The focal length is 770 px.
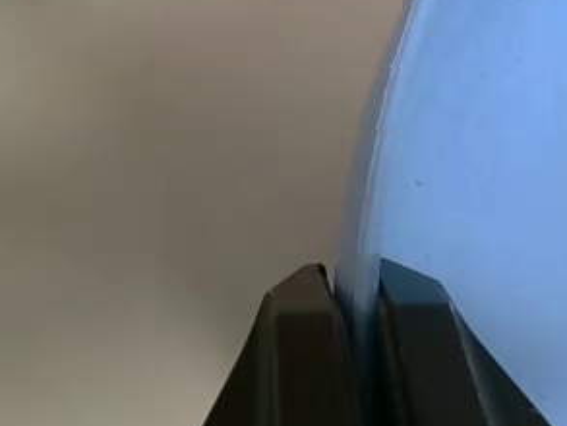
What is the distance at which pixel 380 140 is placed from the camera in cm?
8.3

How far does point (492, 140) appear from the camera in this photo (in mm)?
125

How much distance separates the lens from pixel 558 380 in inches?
5.12

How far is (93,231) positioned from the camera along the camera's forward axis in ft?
0.525

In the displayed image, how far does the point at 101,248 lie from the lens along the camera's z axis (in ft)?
0.521

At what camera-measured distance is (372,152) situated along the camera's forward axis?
83 mm

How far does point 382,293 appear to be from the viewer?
8.0 centimetres

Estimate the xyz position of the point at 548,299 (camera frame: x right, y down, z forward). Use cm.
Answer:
(4.5, 1.5, 13.1)

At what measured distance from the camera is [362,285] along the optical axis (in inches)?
3.17

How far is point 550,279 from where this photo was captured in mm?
132
